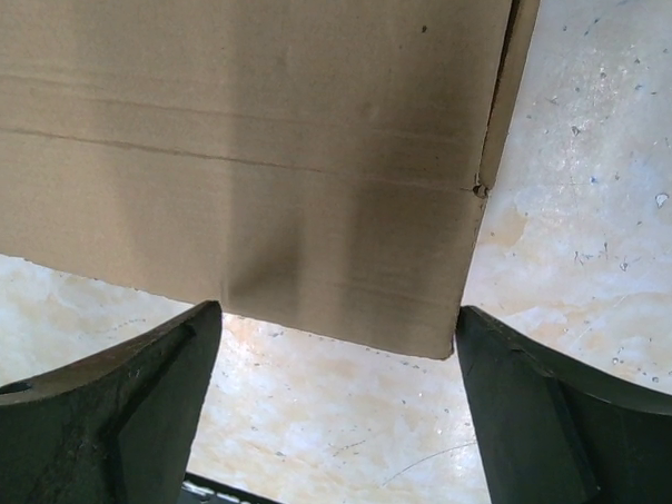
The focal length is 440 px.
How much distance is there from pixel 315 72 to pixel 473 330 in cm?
8.4

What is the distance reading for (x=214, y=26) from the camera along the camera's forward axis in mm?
108

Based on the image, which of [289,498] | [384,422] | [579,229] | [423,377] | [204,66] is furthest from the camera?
[289,498]

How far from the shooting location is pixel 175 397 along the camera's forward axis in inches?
4.37

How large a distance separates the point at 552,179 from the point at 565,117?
25 millimetres

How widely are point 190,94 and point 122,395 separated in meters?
0.077

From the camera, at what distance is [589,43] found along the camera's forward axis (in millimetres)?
147

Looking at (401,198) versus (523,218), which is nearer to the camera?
(401,198)

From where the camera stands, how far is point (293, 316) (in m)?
0.140

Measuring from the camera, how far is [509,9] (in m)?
0.090

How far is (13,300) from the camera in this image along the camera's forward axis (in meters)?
0.310

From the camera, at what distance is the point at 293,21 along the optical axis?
0.103 metres

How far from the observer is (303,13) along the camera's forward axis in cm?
10.2

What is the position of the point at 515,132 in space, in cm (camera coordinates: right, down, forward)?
(7.0, -4.6, 16.8)

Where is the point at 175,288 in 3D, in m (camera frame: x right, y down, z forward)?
(-0.054, 0.012, 0.147)

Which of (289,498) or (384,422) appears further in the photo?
(289,498)

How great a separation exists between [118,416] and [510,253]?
0.165m

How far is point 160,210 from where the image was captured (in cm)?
13.5

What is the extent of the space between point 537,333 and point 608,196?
0.242ft

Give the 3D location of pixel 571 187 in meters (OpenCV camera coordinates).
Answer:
(0.094, -0.026, 0.172)

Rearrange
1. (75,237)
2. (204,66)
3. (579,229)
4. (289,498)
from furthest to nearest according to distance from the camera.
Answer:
(289,498) > (579,229) > (75,237) > (204,66)

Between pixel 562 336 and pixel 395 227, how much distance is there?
5.39 inches
